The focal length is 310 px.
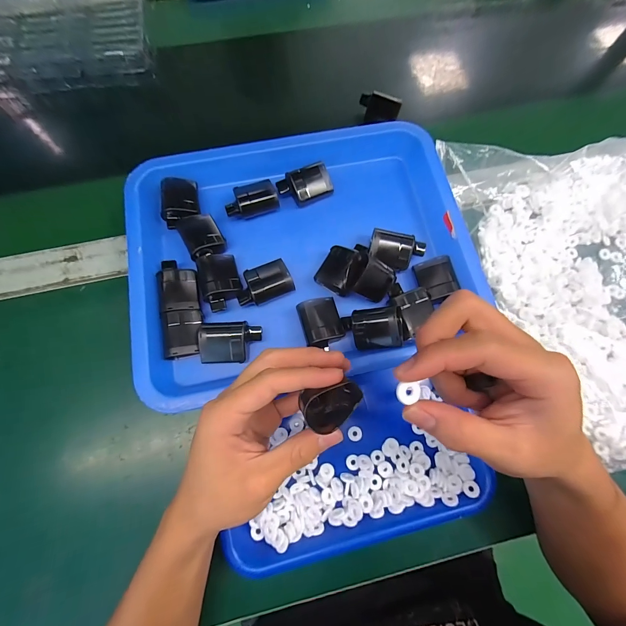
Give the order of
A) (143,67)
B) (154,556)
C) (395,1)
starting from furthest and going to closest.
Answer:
1. (395,1)
2. (143,67)
3. (154,556)

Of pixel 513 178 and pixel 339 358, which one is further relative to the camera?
pixel 513 178

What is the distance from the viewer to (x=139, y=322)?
10.79 inches

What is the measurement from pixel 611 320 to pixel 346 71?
100.1 centimetres

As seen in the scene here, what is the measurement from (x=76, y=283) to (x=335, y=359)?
322mm

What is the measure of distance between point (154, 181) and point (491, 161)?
1.259 ft

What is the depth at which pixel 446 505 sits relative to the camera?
0.900ft

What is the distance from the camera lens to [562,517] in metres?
0.222

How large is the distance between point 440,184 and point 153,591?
416 mm

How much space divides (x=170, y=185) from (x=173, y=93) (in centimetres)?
66.6

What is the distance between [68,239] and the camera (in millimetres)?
1201

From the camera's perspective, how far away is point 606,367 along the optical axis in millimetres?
317

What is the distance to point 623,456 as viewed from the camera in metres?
0.297

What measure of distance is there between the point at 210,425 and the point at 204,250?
0.615 ft

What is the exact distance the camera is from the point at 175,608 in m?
0.211

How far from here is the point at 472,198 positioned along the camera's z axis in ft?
1.165

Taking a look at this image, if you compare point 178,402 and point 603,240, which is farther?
point 603,240

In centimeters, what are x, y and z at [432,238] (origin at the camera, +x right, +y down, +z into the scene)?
(12.9, -8.0, 33.2)

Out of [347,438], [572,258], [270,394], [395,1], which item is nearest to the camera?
[270,394]

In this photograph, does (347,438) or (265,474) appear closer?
(265,474)

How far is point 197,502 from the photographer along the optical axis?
0.623ft

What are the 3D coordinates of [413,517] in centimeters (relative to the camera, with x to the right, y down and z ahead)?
(9.0, 18.4, 27.7)

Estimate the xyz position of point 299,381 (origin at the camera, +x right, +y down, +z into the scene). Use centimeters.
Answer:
(-0.8, 4.1, 18.6)
